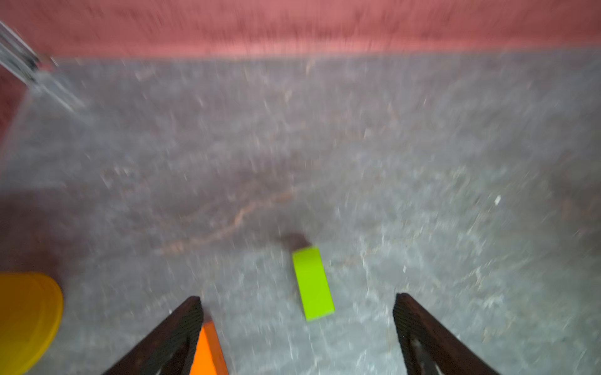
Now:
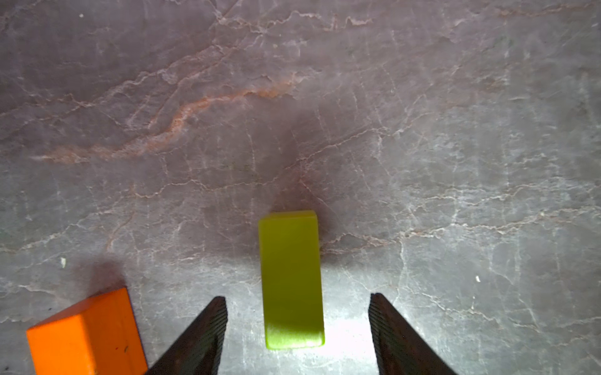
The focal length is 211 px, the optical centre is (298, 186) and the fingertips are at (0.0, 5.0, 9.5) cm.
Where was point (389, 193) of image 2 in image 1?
[349, 234]
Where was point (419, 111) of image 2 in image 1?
[352, 194]
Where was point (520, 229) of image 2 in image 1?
[414, 240]
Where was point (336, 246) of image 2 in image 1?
[330, 267]
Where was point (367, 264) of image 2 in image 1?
[348, 274]
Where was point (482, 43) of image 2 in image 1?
[370, 163]
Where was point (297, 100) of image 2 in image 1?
[295, 198]
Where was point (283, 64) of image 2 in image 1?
[286, 184]
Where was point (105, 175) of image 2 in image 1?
[198, 254]
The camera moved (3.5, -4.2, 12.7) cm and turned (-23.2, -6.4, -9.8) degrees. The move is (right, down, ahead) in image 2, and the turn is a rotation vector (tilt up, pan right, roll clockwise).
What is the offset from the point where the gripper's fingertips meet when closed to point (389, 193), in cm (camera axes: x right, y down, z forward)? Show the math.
In image 1: (349, 234)
Lens distortion: small, but non-square pixels can throw off triangulation
Estimated depth ≈ 13.1 cm
Right of the camera = (x - centre x) × depth / focal length = (389 - 298) × 13.1 / 211 = 5.6 cm
Down from the camera = (y - centre y) × depth / focal length = (193 - 186) × 13.1 / 211 = 0.4 cm
From the fingertips = (right, down, depth) - fingertips = (5.6, 0.4, 13.1) - (0.0, 5.0, 9.5) = (5.6, -4.6, 3.6) cm
Between the fingers? no
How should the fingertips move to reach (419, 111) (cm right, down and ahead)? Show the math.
In image 1: (352, 194)
Lens distortion: small
Corrected for the turn = (352, 194) rotated by (23.2, 6.4, 9.8) degrees = (388, 117)
Disparity in x = 388 - 419 = -31 px
Pixels from centre = 388 - 298 = 90 px
Depth = (focal length × move right - pixels from centre × move ahead) / disparity = (211 × 3.5 - 90 × 12.7) / (-31) = (738.5 - 1143) / (-31) = -404.5 / (-31) = 13.0 cm
Right of the camera ≈ 7.5 cm
Down from the camera ≈ -4.3 cm
From the fingertips = (right, down, depth) - fingertips = (7.5, -4.3, 13.0) - (0.0, 5.0, 9.5) = (7.5, -9.3, 3.5) cm
Between the fingers? no
